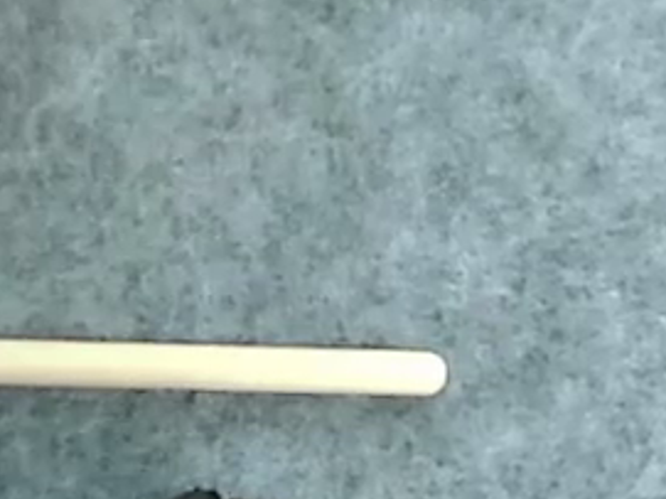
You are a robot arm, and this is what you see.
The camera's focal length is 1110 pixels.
In the actual world, the surface at x=158, y=168 is how far from the surface at x=8, y=205?
Answer: 0.8 inches
What's the distance to the surface at x=8, y=205 from the camera position?
a) 5.6 inches
b) 0.9 inches
c) 3.0 inches
d) 1.6 inches
Answer: a
Find the distance between the surface at x=242, y=67 and the surface at x=382, y=141.
a) 0.8 inches
b) 0.4 inches
Answer: a
How far back from the lens is the surface at x=158, y=168?
a) 3.1 inches
b) 5.7 inches
Answer: b
